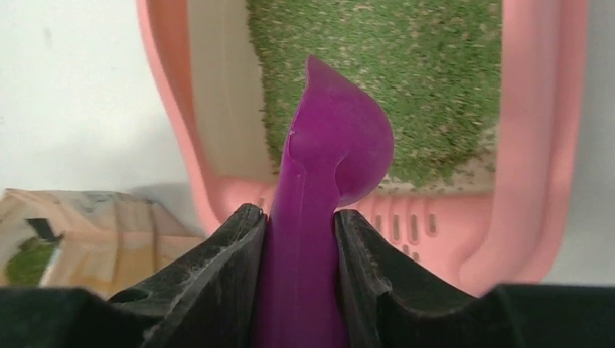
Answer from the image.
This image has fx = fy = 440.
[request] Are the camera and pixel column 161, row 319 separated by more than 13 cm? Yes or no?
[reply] no
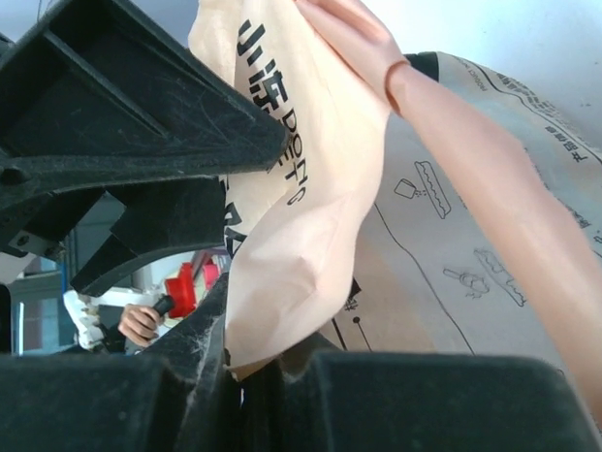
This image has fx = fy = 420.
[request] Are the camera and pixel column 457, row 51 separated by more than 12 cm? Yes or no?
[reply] yes
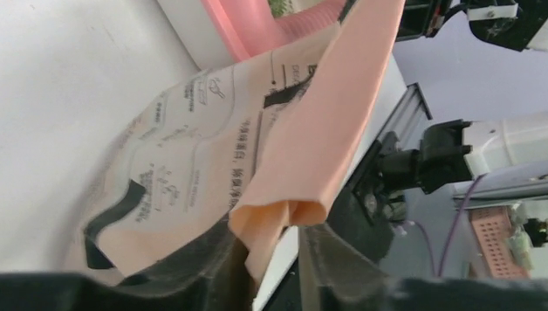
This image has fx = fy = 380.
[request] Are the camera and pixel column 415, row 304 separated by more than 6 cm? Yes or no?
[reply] no
